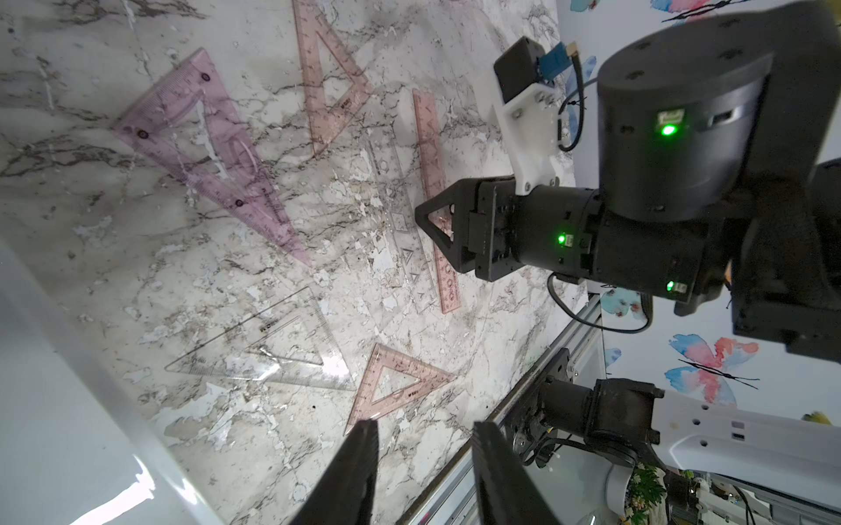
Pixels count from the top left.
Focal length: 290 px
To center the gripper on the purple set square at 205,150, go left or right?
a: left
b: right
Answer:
a
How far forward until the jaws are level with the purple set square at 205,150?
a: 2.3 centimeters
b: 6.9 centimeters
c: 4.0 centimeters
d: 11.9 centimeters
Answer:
d
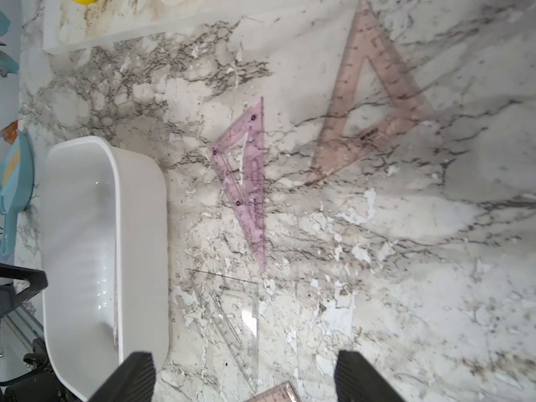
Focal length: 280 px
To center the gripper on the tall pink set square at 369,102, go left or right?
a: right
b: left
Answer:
a
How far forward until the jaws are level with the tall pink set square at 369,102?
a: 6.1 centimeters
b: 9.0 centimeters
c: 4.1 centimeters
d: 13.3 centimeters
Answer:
d
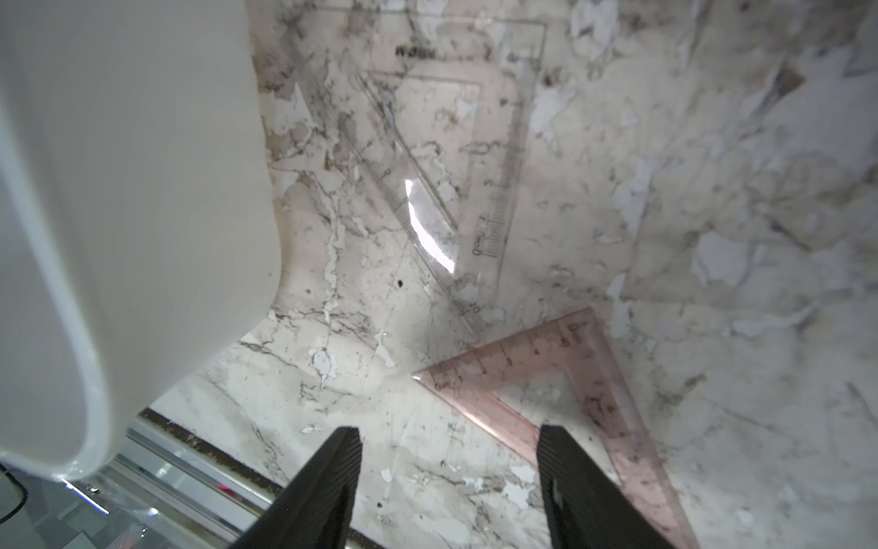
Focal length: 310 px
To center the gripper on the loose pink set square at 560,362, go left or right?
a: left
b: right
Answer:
b
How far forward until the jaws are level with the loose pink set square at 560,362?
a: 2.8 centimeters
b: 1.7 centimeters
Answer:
b
